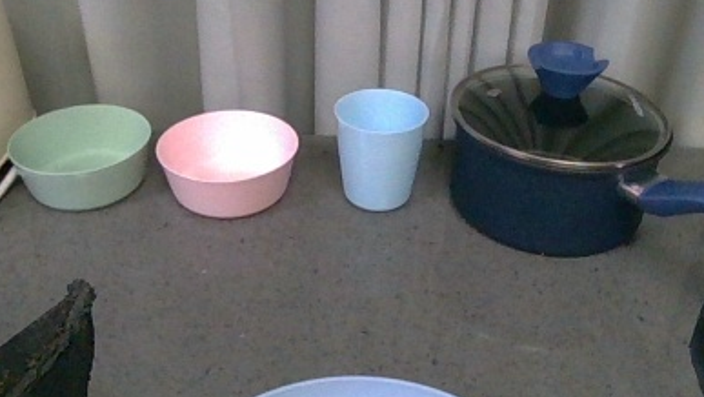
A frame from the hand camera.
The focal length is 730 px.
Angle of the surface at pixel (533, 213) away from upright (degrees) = 5
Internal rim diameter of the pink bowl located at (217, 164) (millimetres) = 106
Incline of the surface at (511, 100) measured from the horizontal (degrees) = 1
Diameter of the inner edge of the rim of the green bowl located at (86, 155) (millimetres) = 106
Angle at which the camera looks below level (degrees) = 34
